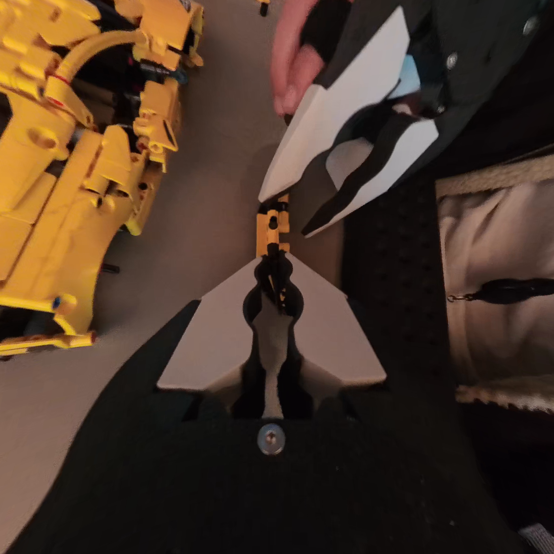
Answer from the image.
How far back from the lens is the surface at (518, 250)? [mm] 210 millimetres
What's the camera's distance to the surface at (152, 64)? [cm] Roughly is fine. 13 centimetres
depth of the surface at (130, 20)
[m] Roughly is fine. 0.14 metres
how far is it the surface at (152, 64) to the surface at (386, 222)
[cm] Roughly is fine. 20 centimetres
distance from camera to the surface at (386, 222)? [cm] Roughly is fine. 20 centimetres
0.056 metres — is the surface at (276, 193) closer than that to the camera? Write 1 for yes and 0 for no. 0
